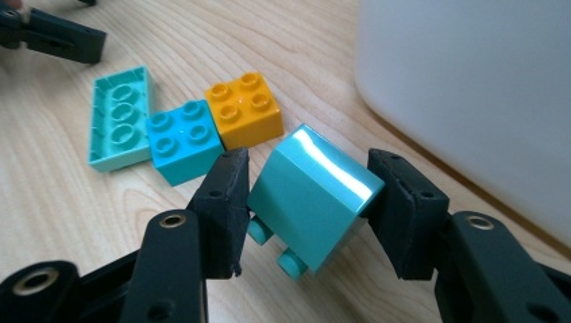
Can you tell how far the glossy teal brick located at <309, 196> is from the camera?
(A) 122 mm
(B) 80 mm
B
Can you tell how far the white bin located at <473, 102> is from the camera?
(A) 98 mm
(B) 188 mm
A
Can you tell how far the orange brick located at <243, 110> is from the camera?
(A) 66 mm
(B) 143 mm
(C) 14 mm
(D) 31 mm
B
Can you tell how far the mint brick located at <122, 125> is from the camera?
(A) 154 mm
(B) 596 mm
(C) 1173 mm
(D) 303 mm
A
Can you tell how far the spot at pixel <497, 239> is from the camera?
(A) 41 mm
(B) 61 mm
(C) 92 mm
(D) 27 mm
B
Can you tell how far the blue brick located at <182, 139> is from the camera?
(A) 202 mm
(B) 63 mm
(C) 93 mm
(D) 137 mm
D
